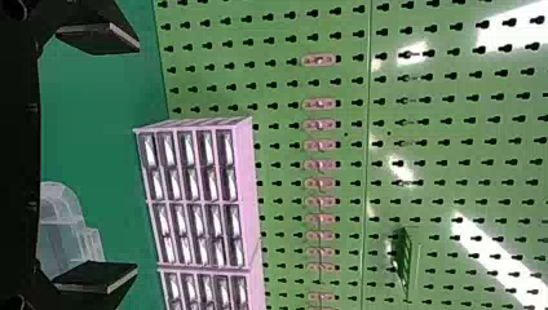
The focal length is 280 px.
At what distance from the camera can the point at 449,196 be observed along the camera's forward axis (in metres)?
0.680

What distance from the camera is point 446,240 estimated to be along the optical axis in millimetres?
710

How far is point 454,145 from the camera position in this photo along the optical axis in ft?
2.121

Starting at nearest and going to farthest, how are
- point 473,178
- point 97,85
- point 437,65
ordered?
1. point 97,85
2. point 437,65
3. point 473,178

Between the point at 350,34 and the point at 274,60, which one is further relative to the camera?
the point at 274,60

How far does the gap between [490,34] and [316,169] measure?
0.470 m

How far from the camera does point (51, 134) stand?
40.6cm

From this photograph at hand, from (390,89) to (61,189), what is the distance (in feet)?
2.056

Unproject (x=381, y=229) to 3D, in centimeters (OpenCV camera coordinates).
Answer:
(28.4, 18.9, 72.6)

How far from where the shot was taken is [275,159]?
2.349ft

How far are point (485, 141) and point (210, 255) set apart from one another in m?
0.689

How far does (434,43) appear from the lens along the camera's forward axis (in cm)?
59.6

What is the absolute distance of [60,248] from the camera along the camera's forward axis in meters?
0.295

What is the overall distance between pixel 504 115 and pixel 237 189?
611 millimetres

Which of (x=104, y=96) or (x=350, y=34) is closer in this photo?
(x=104, y=96)

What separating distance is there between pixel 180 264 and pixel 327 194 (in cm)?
39.8

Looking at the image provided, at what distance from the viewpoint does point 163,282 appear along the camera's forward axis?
67.3cm

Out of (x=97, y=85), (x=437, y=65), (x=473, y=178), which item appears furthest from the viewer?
(x=473, y=178)

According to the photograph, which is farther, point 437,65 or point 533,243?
point 533,243

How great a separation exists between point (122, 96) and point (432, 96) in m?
0.664

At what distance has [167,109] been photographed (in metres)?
0.722

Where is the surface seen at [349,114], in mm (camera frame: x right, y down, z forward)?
(181, -101, 661)

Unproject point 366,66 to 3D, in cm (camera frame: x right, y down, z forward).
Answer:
(21.0, -20.4, 62.8)
